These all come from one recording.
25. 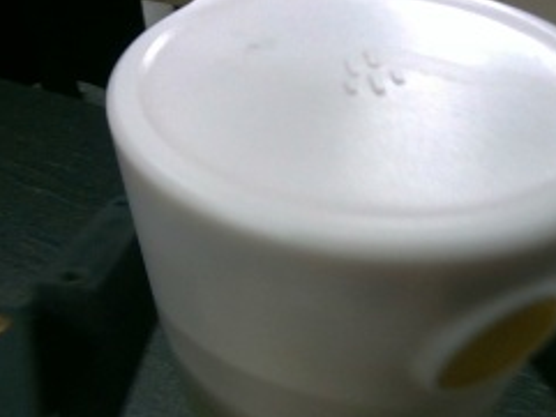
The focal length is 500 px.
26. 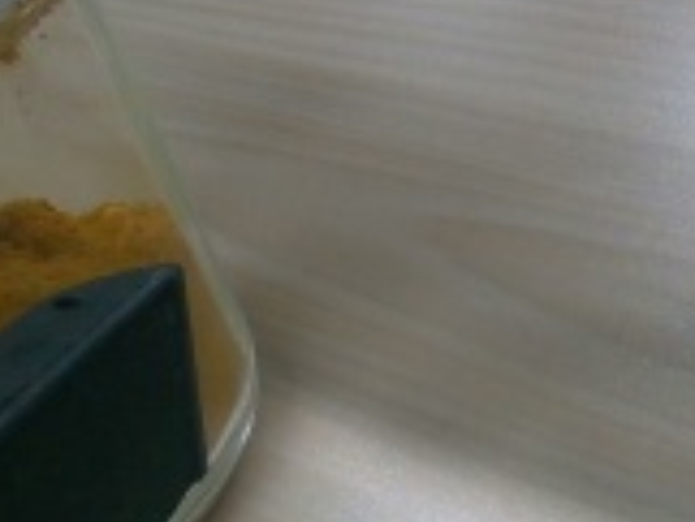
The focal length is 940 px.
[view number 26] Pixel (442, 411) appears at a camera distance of 20 cm.
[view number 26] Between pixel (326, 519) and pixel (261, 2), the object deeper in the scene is pixel (261, 2).
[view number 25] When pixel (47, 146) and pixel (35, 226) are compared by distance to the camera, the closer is pixel (35, 226).
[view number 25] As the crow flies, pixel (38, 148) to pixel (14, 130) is 6 cm.
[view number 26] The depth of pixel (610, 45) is 27 cm.
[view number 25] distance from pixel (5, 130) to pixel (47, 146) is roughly 7 cm
